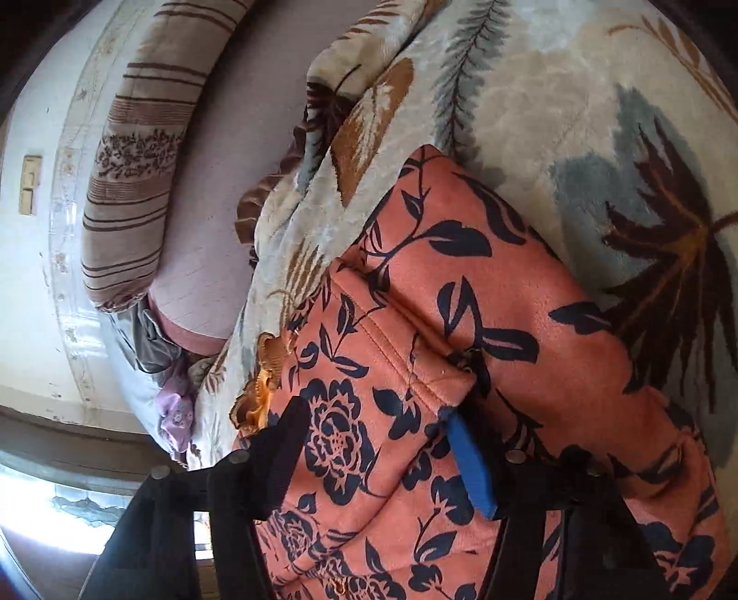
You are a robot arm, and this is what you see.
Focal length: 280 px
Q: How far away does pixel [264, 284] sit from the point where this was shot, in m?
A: 0.320 m.
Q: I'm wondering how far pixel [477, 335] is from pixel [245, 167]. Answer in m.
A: 0.346 m.
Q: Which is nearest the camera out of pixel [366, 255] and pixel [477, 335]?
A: Pixel [477, 335].
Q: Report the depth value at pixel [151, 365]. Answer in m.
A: 0.470 m.
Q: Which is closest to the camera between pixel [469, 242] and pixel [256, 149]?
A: Pixel [469, 242].
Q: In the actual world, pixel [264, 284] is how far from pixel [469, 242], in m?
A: 0.277 m.
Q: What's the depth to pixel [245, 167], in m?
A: 0.293 m.
